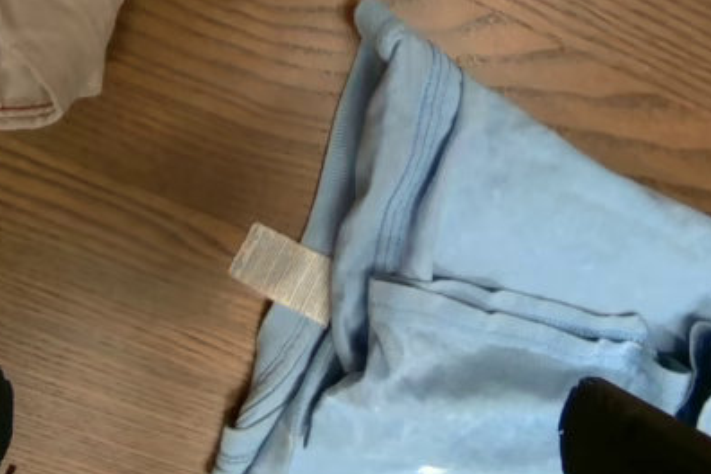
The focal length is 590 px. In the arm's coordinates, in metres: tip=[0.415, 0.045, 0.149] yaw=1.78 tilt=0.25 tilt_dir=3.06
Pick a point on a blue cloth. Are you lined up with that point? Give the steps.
Blue cloth: at (530, 277)
Spot straight below the gripper: (262, 193)
Gap right in the image ≈ 0.114 m
Gap up in the image ≈ -0.034 m
Image right, in the arm's axes = (cos(yaw), sin(yaw)) = (cos(1.78), sin(1.78)) = (-0.208, 0.978)
Image up, in the arm's axes = (-sin(yaw), cos(yaw)) = (-0.978, -0.208)
Move = gap right × image right + gap up × image up = 0.114 × (-0.208, 0.978) + (-0.034) × (-0.978, -0.208) = (0.010, 0.119) m
Target = tip + move = (0.415, 0.045) + (0.010, 0.119) = (0.425, 0.164) m
Length of the move = √(0.010² + 0.119²) = 0.119 m
Lined up (within 0.02 m)? 0.119 ≥ 0.02, so no
